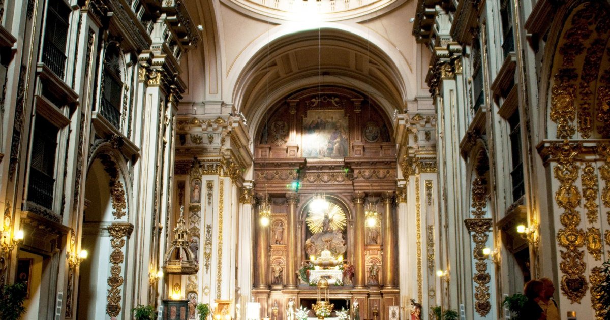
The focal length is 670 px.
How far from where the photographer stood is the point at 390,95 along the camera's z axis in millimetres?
31609

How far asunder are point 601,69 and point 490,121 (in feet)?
11.4

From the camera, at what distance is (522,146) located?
11.2m

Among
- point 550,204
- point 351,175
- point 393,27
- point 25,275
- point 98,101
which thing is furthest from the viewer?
point 351,175

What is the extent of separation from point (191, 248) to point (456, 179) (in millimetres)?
11452

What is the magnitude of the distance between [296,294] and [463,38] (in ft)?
60.3

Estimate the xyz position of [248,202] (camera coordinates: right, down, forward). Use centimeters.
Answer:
(-261, 199, 3095)

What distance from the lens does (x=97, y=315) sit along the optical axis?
1566 cm

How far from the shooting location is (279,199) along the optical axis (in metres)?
33.8

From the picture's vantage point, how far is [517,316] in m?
9.92

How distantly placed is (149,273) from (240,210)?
13610mm

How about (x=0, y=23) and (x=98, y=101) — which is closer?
(x=0, y=23)

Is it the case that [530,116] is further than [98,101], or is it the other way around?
[98,101]

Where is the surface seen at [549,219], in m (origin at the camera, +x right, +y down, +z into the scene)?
(3.71, 0.90, 10.10)

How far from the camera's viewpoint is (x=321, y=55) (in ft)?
101

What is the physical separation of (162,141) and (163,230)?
2466 millimetres

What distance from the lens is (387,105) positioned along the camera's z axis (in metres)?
33.1

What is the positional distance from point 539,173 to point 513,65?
7.42 feet

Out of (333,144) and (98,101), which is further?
(333,144)

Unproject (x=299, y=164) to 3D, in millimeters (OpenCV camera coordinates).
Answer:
(-266, 240, 33219)

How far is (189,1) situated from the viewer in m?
24.3

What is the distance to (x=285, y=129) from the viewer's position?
34.4m

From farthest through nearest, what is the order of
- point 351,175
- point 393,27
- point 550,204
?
point 351,175
point 393,27
point 550,204
